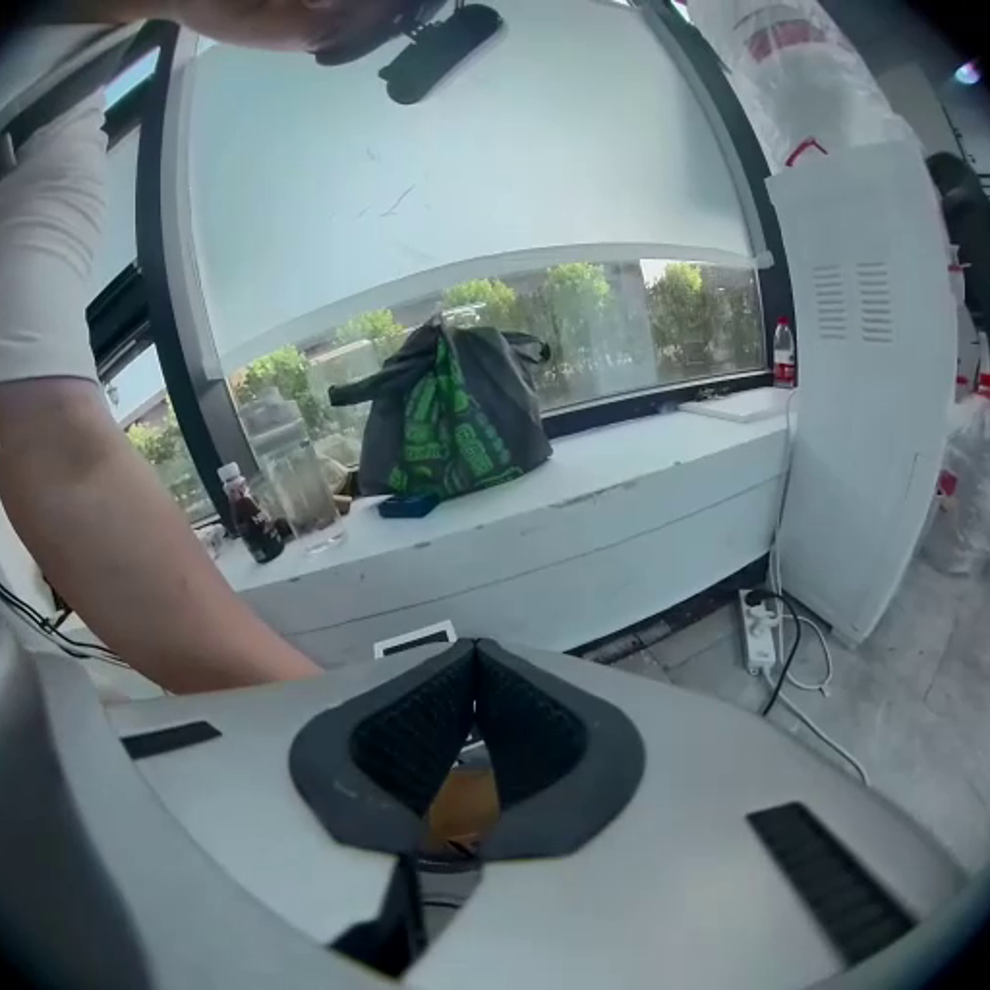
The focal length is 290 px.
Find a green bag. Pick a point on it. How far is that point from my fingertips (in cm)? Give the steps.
Where the fingertips would meet: pixel (455, 631), depth ≈ 10.7 cm
Green bag: pixel (441, 416), depth ≈ 44.3 cm
Forward = object depth − fingertip depth = 44.3 − 10.7 = 33.6 cm
Right of the fingertips ≈ -4.3 cm
Down from the fingertips ≈ -17.4 cm
Total distance = √(forward² + right² + down²) = √(33.6² + (-4.3)² + (-17.4)²) = 38.1 cm
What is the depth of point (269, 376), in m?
0.596
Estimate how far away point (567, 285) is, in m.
0.638
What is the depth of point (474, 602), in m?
0.406
